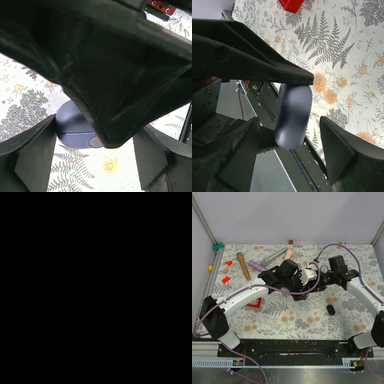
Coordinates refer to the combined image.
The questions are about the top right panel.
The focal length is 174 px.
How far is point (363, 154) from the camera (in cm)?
6.6
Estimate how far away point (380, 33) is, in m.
0.262
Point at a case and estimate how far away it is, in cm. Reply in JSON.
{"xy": [292, 114], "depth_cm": 13.2}
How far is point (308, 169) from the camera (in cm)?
40.9
